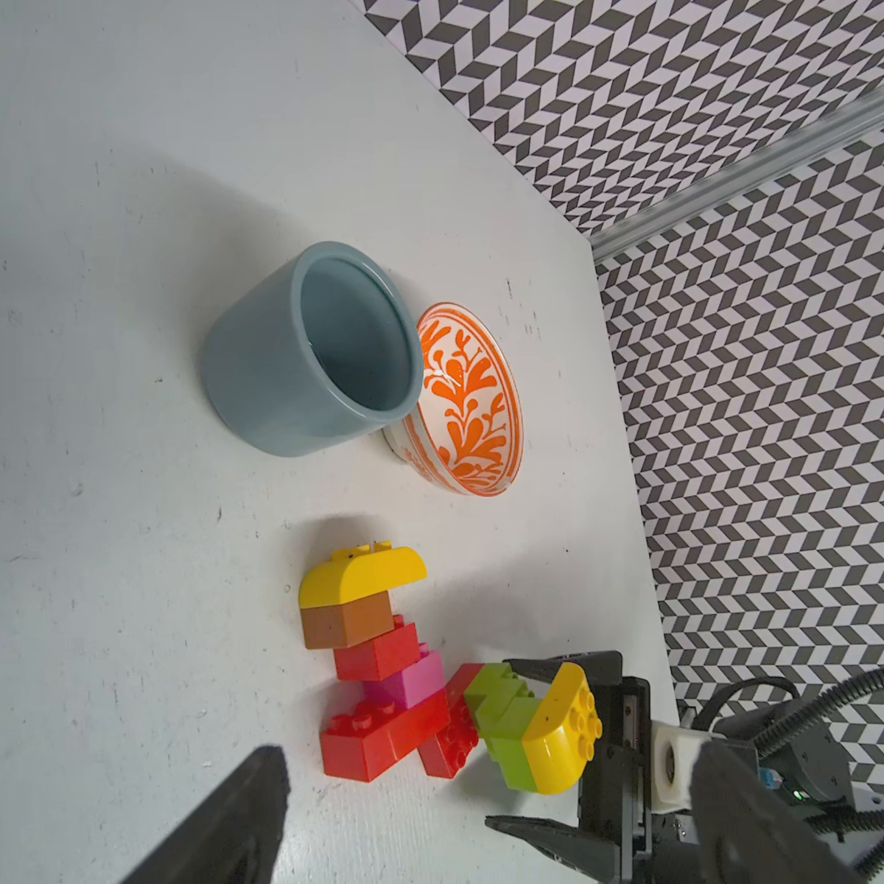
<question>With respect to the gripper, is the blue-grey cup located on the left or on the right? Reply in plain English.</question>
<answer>Looks like left.</answer>
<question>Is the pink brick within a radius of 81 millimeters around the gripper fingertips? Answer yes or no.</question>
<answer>No</answer>
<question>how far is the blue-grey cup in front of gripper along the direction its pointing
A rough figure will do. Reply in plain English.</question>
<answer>130 millimeters in the pointing direction.</answer>
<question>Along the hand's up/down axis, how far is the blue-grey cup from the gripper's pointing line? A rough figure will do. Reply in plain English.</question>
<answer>A correction of 34 millimeters up.</answer>
